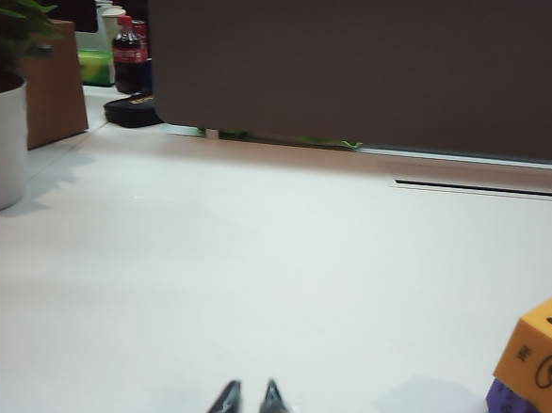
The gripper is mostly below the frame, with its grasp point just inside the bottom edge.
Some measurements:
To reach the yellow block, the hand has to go right.
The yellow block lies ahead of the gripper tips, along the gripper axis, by 4.6 inches.
